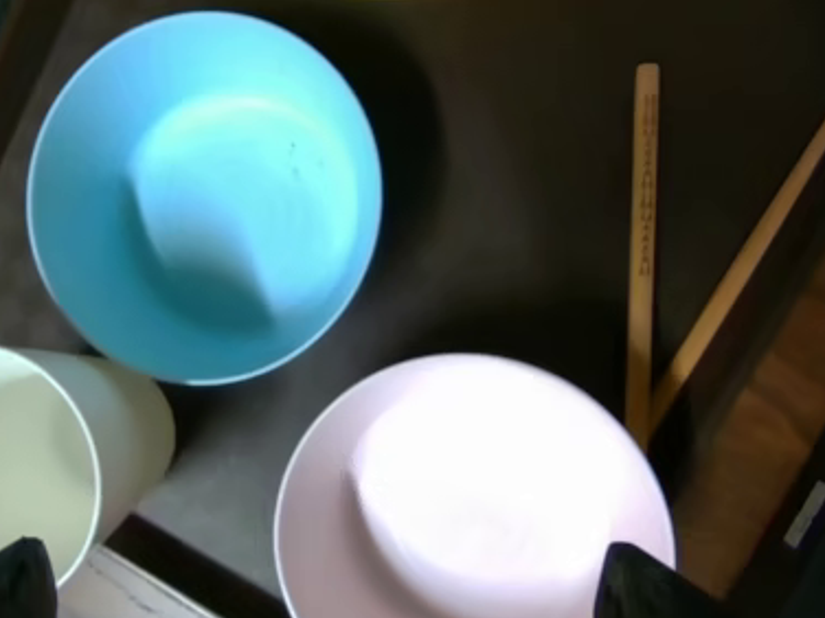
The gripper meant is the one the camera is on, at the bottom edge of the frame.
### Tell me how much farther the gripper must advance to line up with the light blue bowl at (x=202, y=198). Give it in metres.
0.200

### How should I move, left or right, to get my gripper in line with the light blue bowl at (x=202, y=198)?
left

